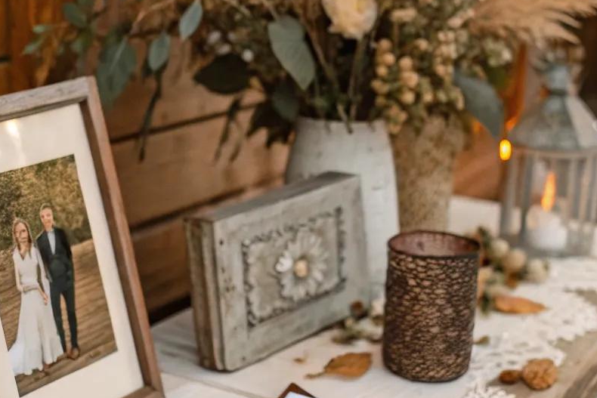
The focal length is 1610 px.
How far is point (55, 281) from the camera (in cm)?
135.9
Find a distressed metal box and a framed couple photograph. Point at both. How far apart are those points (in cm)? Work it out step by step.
Distressed metal box: pixel (276, 267), depth ~ 155.0 cm
Framed couple photograph: pixel (35, 269), depth ~ 133.7 cm
Difference across the image ~ 20.3 cm
Depth difference = 155.0 - 133.7 = 21.3 cm
Total distance = sqrt(difference across the image**2 + depth difference**2) = sqrt(20.3**2 + 21.3**2) = 29.4 cm
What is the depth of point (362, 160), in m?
1.689
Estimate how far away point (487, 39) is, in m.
1.769
